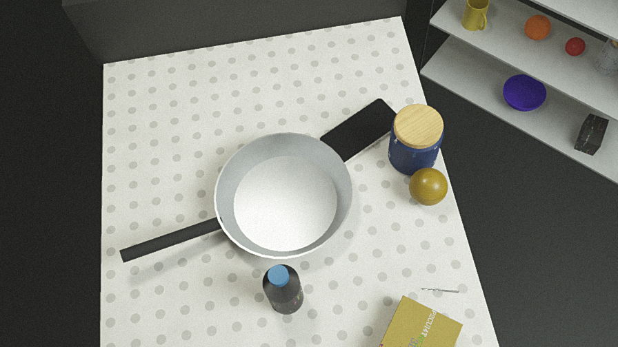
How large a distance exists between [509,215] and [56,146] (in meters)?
1.72

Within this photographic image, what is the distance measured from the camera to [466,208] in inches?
78.79

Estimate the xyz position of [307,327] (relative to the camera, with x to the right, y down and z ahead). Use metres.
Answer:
(-0.003, 0.250, 0.920)

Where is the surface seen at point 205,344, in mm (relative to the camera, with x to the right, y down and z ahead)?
(-167, 277, 918)

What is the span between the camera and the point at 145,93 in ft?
3.76

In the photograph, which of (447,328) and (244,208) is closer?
(447,328)

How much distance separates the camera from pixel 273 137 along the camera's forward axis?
3.400 feet

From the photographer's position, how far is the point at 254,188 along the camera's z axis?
103.3cm

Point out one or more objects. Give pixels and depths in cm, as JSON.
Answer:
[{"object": "bottle", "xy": [283, 289], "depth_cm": 83.7}, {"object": "phone", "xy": [361, 130], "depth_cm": 106.9}, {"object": "pan", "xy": [272, 199], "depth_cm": 102.1}, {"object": "ball", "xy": [428, 186], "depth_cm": 94.9}]

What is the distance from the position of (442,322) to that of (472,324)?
0.216 ft

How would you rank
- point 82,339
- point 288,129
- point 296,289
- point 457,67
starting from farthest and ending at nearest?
point 457,67 > point 82,339 > point 288,129 > point 296,289

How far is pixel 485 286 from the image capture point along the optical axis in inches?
73.86

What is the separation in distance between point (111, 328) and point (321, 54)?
0.65 metres

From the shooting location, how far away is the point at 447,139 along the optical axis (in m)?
2.13

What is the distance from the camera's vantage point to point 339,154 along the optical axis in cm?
104.9

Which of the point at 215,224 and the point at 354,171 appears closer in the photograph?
the point at 215,224

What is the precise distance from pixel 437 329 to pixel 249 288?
1.026 feet

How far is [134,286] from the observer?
3.179 ft
